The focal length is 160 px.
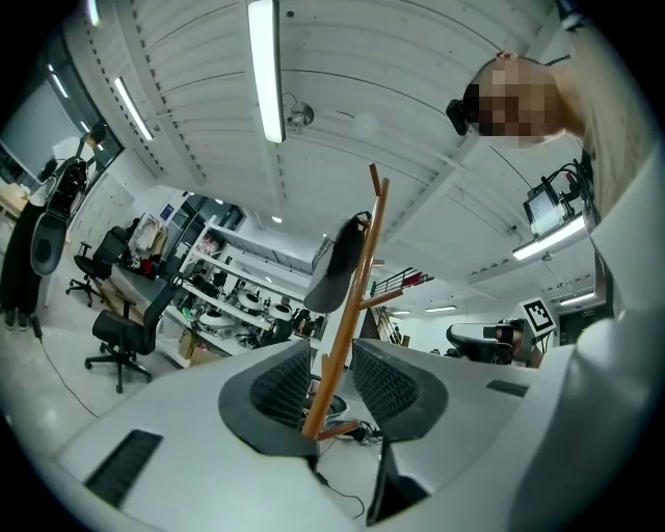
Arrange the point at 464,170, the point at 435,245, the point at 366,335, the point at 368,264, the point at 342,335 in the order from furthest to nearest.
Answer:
the point at 366,335 > the point at 435,245 > the point at 464,170 > the point at 368,264 > the point at 342,335

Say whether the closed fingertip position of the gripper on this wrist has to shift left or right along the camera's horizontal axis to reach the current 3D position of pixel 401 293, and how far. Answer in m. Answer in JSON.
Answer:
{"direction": "right", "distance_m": 0.124}

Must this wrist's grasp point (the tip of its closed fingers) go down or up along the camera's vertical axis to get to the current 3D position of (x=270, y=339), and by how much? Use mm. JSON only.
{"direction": "down", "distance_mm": 529}

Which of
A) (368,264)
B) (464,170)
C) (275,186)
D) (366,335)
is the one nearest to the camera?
(368,264)

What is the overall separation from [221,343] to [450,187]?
2.88 meters

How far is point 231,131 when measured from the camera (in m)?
1.47

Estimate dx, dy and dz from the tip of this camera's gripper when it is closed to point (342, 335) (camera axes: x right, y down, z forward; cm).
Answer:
(1.4, 8.1, 17.2)

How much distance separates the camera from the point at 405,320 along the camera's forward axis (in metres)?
6.08

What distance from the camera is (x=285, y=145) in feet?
5.21

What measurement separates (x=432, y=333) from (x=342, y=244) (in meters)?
5.87

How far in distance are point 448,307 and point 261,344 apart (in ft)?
16.96

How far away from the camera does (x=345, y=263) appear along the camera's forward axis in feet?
1.44

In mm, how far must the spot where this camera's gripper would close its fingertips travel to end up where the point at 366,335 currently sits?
5868

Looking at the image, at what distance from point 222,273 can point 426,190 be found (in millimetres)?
4203

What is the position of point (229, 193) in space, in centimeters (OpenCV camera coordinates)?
(-203.0, -140.6, 266.6)

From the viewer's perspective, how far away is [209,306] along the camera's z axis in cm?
177.6

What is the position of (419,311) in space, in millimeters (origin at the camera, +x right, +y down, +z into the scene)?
(3301, 1766, 5303)

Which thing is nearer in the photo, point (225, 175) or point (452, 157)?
point (452, 157)

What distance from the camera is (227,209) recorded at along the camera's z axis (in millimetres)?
5990

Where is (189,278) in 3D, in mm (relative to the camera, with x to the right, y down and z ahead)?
(-1858, 197, 1655)

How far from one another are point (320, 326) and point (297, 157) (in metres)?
2.17

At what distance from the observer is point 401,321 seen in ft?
20.65

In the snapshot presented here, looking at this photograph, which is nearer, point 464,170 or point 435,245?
point 464,170

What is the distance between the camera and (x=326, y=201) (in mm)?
2320

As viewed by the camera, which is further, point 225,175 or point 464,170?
point 225,175

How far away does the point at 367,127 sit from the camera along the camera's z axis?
95.1cm

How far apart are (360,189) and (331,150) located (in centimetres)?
61.7
